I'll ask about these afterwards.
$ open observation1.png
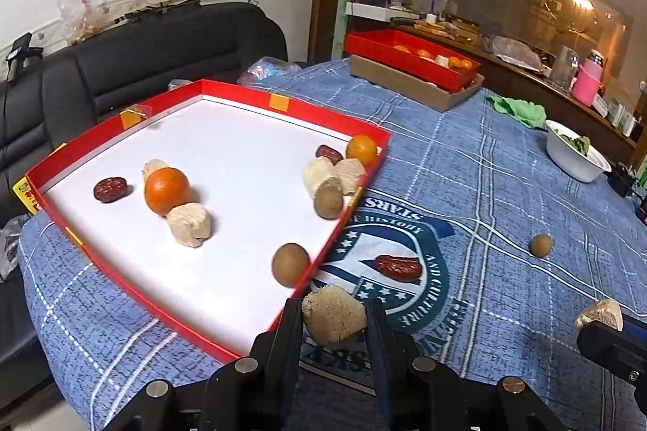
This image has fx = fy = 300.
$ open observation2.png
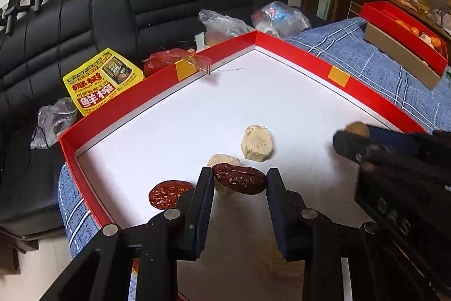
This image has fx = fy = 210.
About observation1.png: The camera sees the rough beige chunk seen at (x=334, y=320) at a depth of 11.4 cm.
